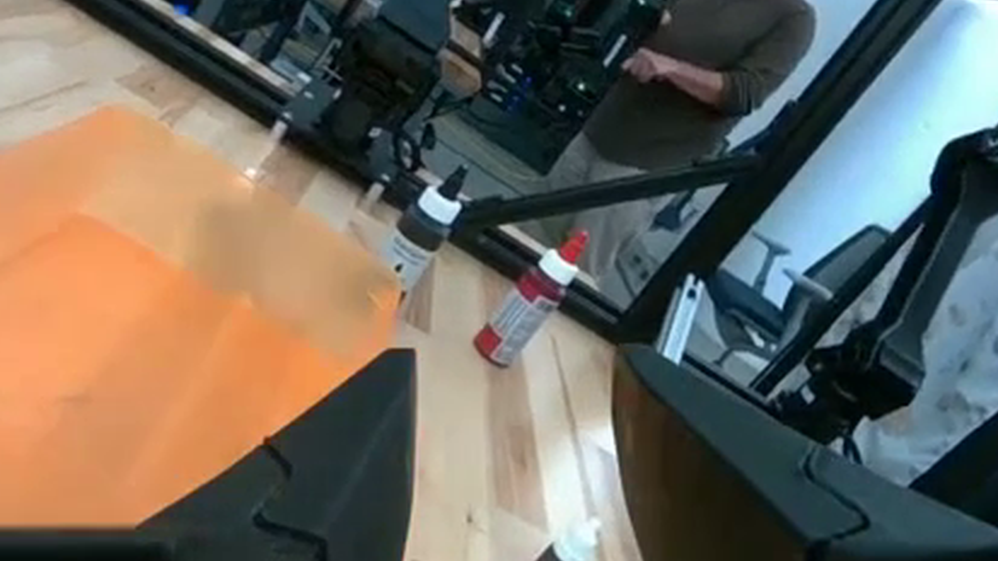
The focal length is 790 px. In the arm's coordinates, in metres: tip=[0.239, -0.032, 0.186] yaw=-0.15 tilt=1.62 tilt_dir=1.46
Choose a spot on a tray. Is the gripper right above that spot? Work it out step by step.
Tray: at (35, 339)
Spot straight below the gripper: below the picture
Error right in the picture ≈ -0.112 m
Error up in the picture ≈ 0.227 m
Picture right, in the arm's axes = (cos(yaw), sin(yaw)) = (cos(-0.15), sin(-0.15)) = (0.989, -0.149)
Picture up, in the arm's axes = (-sin(yaw), cos(yaw)) = (0.149, 0.989)
Move = error right × picture right + error up × picture up = -0.112 × (0.989, -0.149) + 0.227 × (0.149, 0.989) = (-0.077, 0.241) m
Target = tip + move = (0.239, -0.032) + (-0.077, 0.241) = (0.162, 0.209) m
Length of the move = √((-0.077)² + 0.241²) = 0.253 m
Lined up (within 0.02 m)? 0.253 ≥ 0.02, so no
